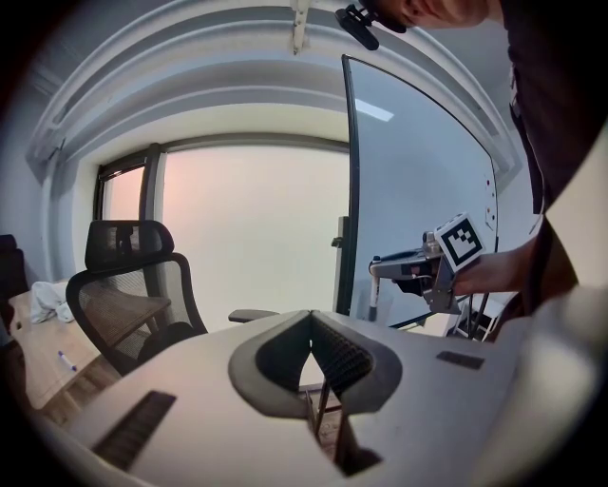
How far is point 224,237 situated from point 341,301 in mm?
909

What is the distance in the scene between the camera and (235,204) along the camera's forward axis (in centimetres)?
92.5

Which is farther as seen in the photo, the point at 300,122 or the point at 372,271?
the point at 300,122

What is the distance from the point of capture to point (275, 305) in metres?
1.02

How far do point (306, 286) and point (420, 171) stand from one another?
3.160 feet

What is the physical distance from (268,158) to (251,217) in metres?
0.45

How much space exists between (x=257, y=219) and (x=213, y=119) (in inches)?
28.55

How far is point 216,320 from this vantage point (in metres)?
0.95

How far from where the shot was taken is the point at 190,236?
2.907 feet

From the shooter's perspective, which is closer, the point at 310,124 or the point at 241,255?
the point at 310,124

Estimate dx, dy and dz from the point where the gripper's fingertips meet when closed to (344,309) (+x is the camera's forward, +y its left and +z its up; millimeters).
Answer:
(215, -87, -115)

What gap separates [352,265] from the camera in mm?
319

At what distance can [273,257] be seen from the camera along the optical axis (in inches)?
39.12

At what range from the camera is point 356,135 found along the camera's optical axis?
295 millimetres

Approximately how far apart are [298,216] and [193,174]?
2.835 feet

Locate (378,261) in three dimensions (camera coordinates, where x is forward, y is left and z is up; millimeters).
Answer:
(253, -138, -38)

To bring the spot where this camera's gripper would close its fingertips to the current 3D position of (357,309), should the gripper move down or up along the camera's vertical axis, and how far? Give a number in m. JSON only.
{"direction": "down", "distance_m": 0.122}

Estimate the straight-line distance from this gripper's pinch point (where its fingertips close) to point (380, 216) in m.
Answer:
0.30

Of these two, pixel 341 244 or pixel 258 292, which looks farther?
pixel 258 292

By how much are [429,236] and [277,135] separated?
1.08 metres

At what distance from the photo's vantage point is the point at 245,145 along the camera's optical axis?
2.946 feet

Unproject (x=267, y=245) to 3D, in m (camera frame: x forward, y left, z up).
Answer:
(0.981, 0.267, -0.036)

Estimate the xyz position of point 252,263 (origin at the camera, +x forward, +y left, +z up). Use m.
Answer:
(0.974, 0.379, -0.164)

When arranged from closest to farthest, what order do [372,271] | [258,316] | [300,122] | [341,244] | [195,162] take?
[372,271], [341,244], [258,316], [300,122], [195,162]

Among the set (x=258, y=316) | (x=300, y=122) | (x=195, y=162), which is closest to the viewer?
(x=258, y=316)

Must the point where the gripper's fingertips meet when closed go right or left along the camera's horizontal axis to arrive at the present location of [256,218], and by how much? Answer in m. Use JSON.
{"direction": "left", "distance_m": 0.351}

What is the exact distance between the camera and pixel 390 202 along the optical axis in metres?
0.33
